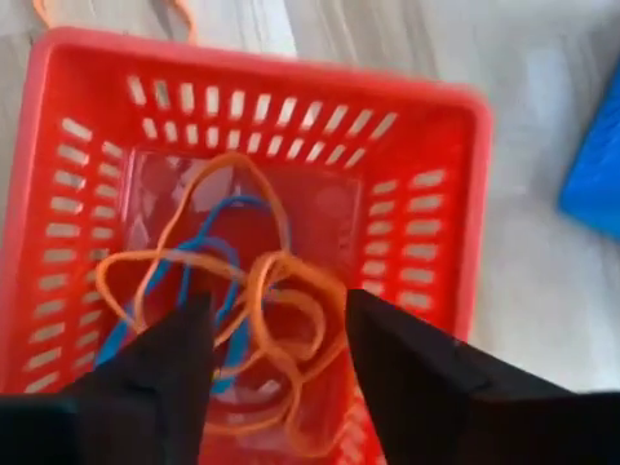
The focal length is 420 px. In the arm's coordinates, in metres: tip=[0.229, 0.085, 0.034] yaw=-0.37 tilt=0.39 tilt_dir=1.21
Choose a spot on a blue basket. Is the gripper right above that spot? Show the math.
Blue basket: at (606, 199)
Where the gripper would land: (280, 288)
Gap right in the picture ≈ 0.107 m
Gap up in the picture ≈ 0.031 m
Picture right, in the arm's axes = (cos(yaw), sin(yaw)) = (cos(-0.37), sin(-0.37)) = (0.932, -0.362)
Picture up, in the arm's axes = (-sin(yaw), cos(yaw)) = (0.362, 0.932)
Move = gap right * picture right + gap up * picture up = 0.107 * (0.932, -0.362) + 0.031 * (0.362, 0.932) = (0.111, -0.010) m
Target = tip + move = (0.229, 0.085) + (0.111, -0.010) = (0.340, 0.075) m
Length of the move = sqrt(0.111^2 + (-0.010)^2) = 0.111 m
Lined up (within 0.02 m)? 0.111 >= 0.02, so no
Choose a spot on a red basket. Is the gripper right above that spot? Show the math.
Red basket: at (385, 131)
Where the gripper would land: (280, 288)
Gap right in the picture ≈ 0.028 m
Gap up in the picture ≈ 0.047 m
Picture right, in the arm's axes = (cos(yaw), sin(yaw)) = (cos(-0.37), sin(-0.37)) = (0.932, -0.362)
Picture up, in the arm's axes = (-sin(yaw), cos(yaw)) = (0.362, 0.932)
Move = gap right * picture right + gap up * picture up = 0.028 * (0.932, -0.362) + 0.047 * (0.362, 0.932) = (0.043, 0.034) m
Target = tip + move = (0.229, 0.085) + (0.043, 0.034) = (0.272, 0.119) m
Length of the move = sqrt(0.043^2 + 0.034^2) = 0.055 m
Lined up (within 0.02 m)? 0.055 >= 0.02, so no
